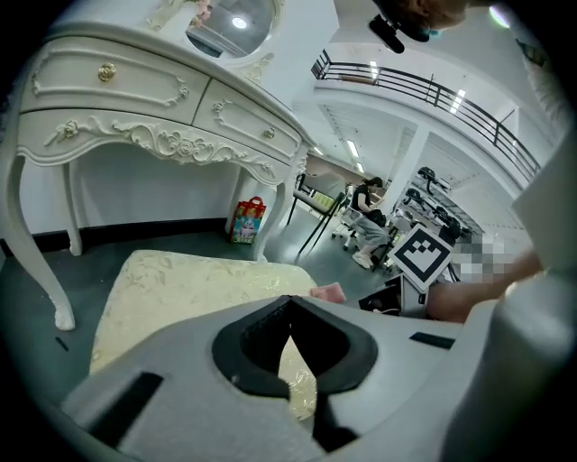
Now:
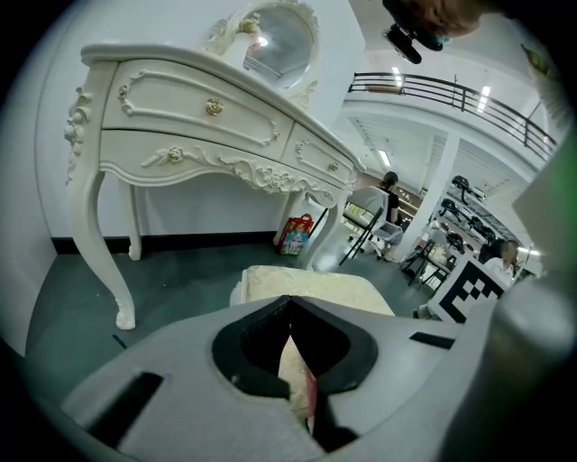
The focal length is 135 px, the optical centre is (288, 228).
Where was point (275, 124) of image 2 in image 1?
[183, 81]
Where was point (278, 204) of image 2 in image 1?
[226, 187]
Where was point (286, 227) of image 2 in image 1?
[236, 213]
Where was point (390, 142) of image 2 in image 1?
[360, 132]
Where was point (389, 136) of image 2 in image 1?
[359, 127]
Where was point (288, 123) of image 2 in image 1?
[202, 80]
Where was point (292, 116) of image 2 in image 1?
[206, 72]
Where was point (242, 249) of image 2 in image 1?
[188, 239]
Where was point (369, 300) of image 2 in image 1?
hidden
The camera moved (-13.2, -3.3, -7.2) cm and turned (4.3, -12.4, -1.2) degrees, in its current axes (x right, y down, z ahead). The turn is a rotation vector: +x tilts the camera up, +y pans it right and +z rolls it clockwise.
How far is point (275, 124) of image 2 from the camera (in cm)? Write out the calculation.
Match in image 1: (183, 81)
Lens distortion: too large to triangulate
Estimated depth: about 27.5 cm
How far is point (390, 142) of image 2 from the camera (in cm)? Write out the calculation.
Match in image 1: (360, 132)
Lens distortion: too large to triangulate
Estimated depth: about 297.6 cm
